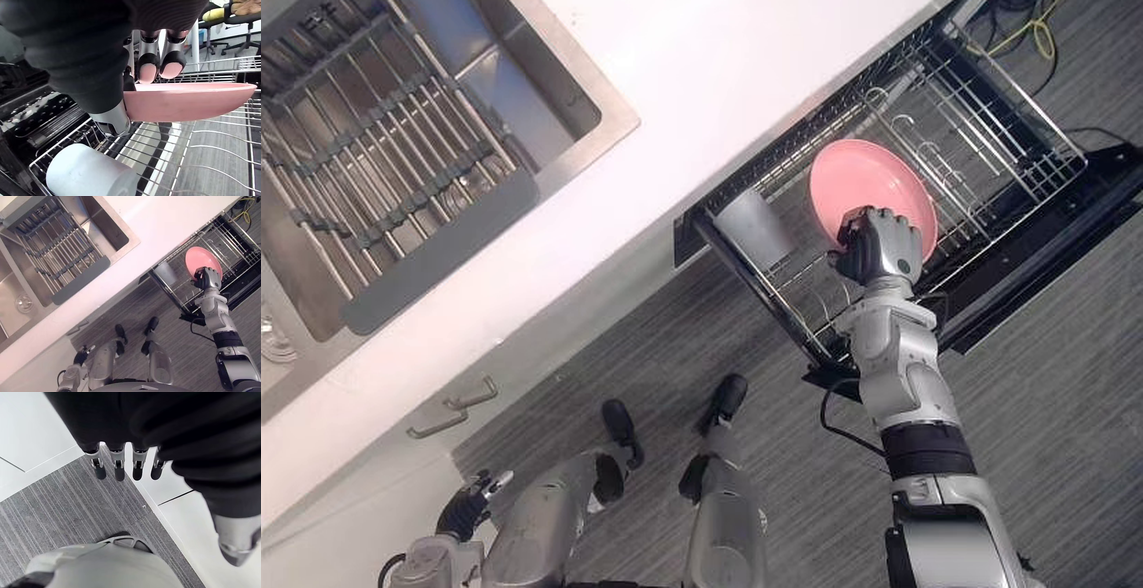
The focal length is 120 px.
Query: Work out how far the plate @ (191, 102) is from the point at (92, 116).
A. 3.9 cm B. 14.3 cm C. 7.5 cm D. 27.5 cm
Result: C. 7.5 cm
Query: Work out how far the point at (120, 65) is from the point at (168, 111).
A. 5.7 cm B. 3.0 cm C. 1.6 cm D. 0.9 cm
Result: A. 5.7 cm
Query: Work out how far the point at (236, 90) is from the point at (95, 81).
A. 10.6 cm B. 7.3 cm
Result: A. 10.6 cm
